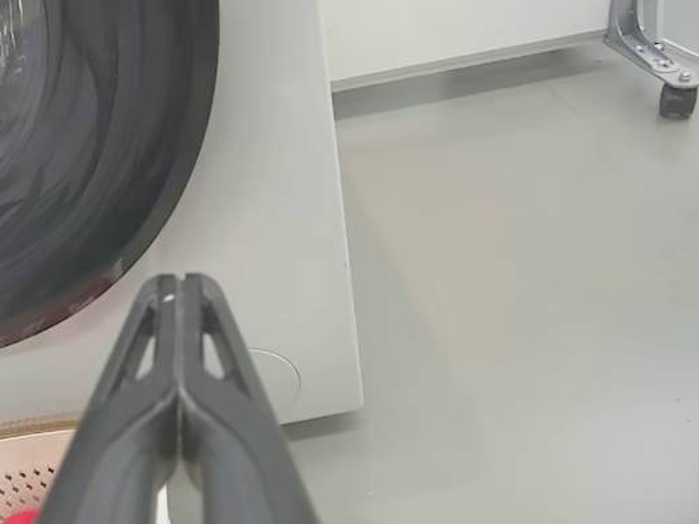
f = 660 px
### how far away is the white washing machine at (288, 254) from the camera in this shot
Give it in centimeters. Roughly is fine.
approximately 51 cm

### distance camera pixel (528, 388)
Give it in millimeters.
approximately 692 mm

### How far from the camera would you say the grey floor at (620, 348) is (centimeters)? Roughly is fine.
approximately 73 cm

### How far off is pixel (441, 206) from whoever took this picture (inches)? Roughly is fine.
approximately 38 in

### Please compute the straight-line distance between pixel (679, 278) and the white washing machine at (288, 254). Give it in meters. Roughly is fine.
approximately 0.50 m

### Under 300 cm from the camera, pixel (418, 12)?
yes

